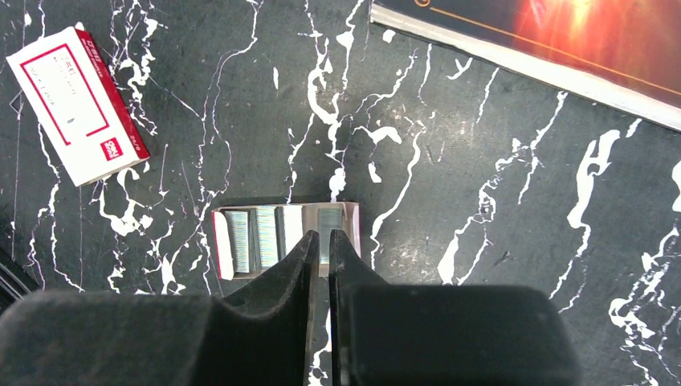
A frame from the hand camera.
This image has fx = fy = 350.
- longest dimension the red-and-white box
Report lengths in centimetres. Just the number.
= 7.0
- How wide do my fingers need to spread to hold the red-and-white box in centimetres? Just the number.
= 4.1
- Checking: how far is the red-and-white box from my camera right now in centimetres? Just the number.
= 16.8
